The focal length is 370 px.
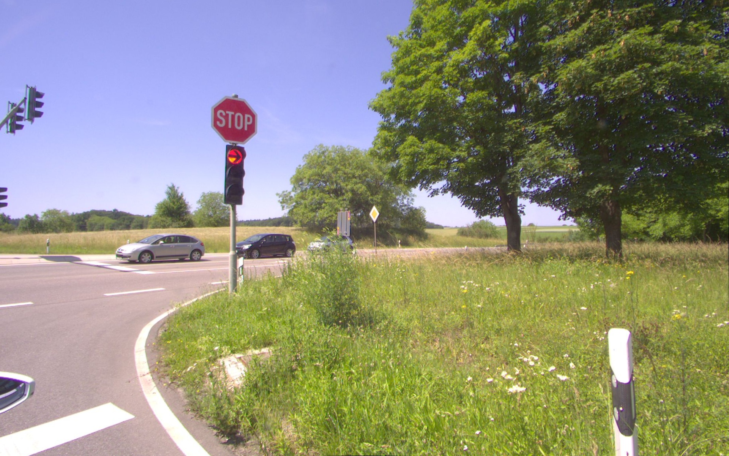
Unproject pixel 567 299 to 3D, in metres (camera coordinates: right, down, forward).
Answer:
(3.64, 1.11, 6.70)

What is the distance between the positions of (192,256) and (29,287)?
998 centimetres

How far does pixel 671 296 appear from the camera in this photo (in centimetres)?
616

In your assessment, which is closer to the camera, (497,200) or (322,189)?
(497,200)

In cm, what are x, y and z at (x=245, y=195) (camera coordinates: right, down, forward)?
(-236, -75, 733)

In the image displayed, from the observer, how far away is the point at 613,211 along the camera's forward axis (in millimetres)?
13839

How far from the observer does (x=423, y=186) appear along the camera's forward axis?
1741 cm

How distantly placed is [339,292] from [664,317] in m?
4.70

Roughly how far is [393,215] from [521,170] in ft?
151

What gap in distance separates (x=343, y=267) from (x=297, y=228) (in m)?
51.7

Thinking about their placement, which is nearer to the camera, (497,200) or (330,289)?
(330,289)

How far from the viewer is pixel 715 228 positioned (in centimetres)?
4037

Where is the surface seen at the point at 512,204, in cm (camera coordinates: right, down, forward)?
(623, -123, 1574)

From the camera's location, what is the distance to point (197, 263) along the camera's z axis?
19.3 meters

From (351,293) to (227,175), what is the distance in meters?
3.69

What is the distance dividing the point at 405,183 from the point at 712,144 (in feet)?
34.9

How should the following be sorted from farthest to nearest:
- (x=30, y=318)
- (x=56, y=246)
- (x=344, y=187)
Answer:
(x=344, y=187) → (x=56, y=246) → (x=30, y=318)

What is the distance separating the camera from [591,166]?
37.1 ft

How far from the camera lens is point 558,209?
672 inches

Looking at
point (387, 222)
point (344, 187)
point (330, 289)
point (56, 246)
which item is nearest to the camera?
point (330, 289)

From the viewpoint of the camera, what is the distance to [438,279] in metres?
8.13

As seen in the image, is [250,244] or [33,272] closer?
[33,272]

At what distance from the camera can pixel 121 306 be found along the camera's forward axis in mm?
8228
